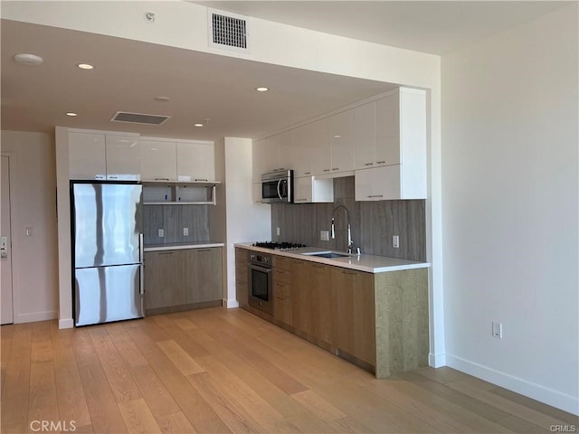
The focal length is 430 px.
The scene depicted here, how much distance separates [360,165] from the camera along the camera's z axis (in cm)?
394

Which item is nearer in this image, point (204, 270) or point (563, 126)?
point (563, 126)

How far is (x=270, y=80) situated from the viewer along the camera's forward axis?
3.26 meters

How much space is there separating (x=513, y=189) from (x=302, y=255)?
2.08 meters

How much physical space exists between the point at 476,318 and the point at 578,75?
6.20 ft

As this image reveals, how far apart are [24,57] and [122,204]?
278 centimetres

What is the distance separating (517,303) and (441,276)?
2.24 ft

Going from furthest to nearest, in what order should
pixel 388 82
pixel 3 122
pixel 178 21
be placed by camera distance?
pixel 3 122
pixel 388 82
pixel 178 21

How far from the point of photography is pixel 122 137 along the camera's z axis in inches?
215

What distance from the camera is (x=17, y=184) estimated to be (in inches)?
210

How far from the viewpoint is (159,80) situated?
3248mm

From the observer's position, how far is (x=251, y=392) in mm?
3225

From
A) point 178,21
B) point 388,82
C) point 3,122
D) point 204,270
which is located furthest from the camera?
point 204,270

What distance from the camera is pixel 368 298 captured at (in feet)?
11.4

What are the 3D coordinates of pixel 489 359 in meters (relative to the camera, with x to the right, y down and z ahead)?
(1.56, 1.11, 3.33)

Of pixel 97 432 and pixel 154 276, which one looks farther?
pixel 154 276

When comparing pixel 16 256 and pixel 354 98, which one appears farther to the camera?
pixel 16 256

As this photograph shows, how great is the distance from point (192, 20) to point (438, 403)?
3006 millimetres

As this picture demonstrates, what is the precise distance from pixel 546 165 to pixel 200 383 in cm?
301

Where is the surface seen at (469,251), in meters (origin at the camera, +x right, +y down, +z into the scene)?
(1.45, 0.28, 3.45)

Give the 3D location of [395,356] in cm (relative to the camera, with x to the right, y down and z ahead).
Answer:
(87, 115, 352)

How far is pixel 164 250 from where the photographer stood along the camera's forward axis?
559 centimetres

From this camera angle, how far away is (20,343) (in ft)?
14.8
